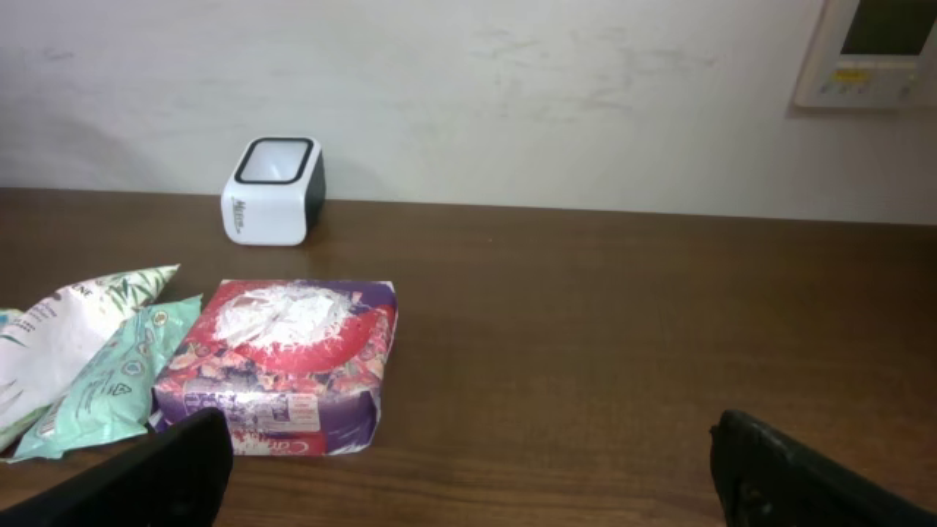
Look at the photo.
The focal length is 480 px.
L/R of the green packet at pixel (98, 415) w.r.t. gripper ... left
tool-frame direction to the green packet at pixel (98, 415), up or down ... down
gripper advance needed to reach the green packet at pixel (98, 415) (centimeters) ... 13.8
